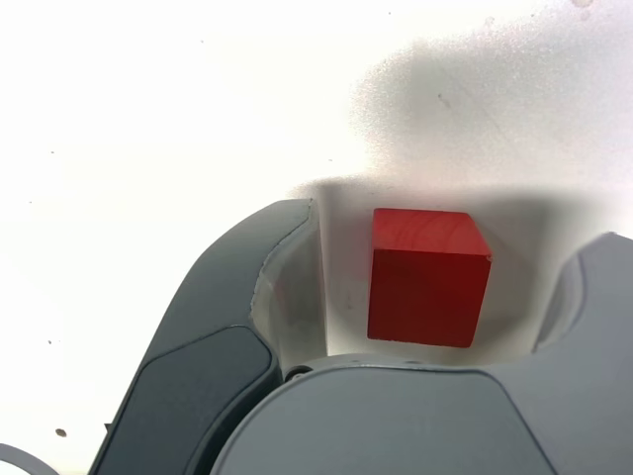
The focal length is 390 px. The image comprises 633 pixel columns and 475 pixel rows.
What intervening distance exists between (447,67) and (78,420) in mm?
315

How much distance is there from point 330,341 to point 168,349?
0.139m

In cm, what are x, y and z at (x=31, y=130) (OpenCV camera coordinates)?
(-13.2, -5.0, 17.9)

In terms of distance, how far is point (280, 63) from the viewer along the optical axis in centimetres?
14.9

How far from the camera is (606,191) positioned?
150mm

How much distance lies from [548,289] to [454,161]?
74 mm

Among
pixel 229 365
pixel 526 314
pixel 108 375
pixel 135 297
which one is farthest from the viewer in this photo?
pixel 108 375

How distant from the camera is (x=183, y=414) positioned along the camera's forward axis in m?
0.063

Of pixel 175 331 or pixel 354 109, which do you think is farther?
pixel 354 109

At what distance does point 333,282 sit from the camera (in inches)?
7.39

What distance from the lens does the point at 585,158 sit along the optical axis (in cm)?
14.6

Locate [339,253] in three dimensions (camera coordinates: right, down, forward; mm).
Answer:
(12, 7, 180)

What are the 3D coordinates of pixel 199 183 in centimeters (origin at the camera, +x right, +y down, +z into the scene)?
(-5.2, -2.5, 17.6)

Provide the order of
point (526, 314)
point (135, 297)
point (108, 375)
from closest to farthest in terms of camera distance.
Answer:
point (526, 314)
point (135, 297)
point (108, 375)

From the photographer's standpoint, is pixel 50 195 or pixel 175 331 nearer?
pixel 175 331

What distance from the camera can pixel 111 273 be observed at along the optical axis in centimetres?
20.8

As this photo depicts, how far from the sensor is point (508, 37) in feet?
0.436

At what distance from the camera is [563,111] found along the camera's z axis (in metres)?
0.140

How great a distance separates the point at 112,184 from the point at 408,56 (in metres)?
0.144

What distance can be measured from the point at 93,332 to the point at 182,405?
0.201 metres

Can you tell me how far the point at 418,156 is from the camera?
0.156 m

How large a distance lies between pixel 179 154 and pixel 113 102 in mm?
35

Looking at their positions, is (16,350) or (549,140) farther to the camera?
(16,350)
